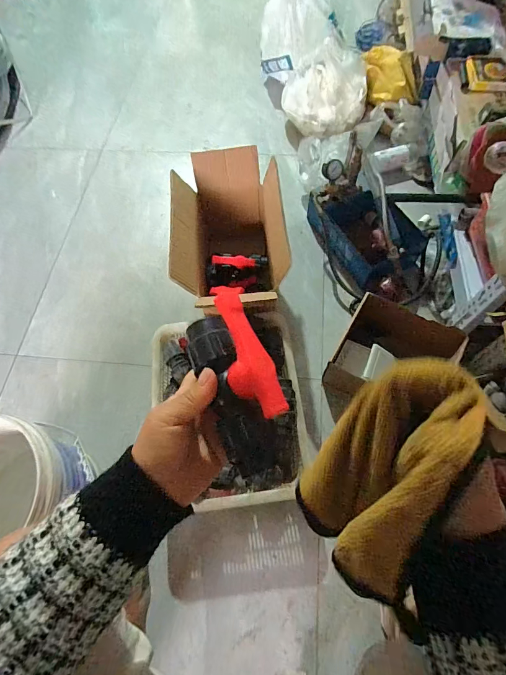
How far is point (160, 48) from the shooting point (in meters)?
1.694

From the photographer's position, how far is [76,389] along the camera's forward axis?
0.891m

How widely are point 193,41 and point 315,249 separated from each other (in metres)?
1.449

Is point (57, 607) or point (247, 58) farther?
point (247, 58)

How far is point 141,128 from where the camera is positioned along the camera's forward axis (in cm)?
135.9

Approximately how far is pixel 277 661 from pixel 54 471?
0.538m

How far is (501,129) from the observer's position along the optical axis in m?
0.787

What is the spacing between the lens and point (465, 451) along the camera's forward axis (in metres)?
0.188

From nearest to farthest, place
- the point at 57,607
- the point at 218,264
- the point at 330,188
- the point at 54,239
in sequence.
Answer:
the point at 57,607 → the point at 218,264 → the point at 330,188 → the point at 54,239

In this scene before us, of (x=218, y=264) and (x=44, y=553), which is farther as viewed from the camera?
(x=218, y=264)

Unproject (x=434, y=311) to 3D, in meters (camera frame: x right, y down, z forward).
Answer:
(0.481, -0.068, 0.926)

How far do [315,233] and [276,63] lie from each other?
2.603 ft

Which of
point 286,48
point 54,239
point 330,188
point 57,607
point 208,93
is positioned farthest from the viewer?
point 208,93

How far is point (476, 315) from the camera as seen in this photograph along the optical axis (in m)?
0.762

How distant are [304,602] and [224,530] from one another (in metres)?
0.202

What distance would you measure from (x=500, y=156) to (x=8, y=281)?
131.4cm

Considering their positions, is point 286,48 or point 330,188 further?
point 286,48

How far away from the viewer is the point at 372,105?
4.032ft

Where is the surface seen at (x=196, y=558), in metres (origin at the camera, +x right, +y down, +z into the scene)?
(-0.116, 0.449, 0.714)

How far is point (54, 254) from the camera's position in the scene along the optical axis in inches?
42.91

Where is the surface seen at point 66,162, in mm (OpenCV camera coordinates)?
(-702, -657, 1314)

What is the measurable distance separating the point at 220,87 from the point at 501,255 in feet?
4.511

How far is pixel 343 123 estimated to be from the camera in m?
1.164
